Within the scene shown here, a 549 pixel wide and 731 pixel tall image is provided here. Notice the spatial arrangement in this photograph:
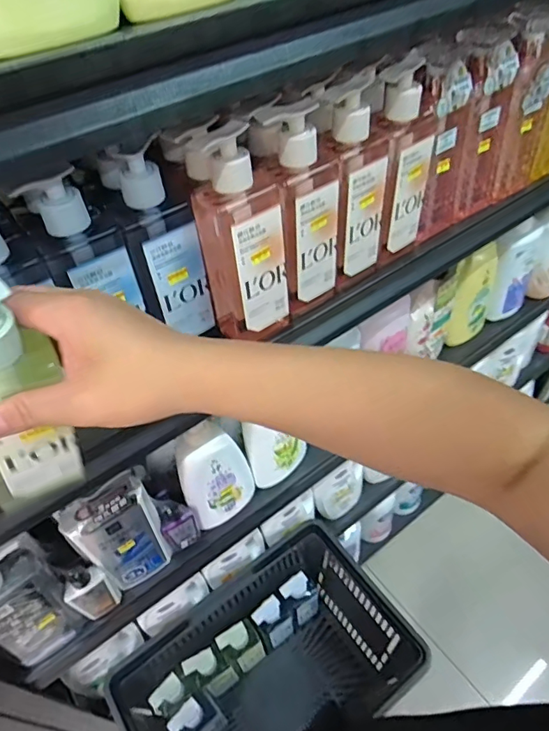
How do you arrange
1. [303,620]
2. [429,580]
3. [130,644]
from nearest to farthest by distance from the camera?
[130,644], [303,620], [429,580]

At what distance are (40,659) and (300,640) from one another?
58.1 cm

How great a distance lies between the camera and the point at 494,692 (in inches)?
50.99

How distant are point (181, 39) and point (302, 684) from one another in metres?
1.12

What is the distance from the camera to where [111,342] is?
0.31 m

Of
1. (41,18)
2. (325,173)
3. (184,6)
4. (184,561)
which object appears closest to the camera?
(41,18)

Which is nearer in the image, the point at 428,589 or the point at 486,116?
the point at 486,116

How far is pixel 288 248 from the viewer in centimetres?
48.5

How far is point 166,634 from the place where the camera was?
887 mm

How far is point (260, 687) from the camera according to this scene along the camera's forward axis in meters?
1.00

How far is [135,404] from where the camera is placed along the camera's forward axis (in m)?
0.32

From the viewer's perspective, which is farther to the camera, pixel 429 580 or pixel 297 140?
pixel 429 580

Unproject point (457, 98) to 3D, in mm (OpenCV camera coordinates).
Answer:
(200, -293, 535)

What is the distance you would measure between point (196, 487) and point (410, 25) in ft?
1.87

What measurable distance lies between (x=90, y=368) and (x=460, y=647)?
1461 mm

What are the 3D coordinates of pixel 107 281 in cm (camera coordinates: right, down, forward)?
(-14.9, -7.5, 43.7)

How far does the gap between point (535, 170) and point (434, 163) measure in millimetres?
245

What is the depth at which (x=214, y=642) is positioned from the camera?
886 millimetres

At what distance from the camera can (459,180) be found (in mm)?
620

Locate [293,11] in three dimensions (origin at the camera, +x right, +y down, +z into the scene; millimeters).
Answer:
(13, -237, 326)

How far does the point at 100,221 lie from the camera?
1.430ft

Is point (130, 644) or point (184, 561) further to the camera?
point (130, 644)

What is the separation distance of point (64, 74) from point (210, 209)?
0.535 ft
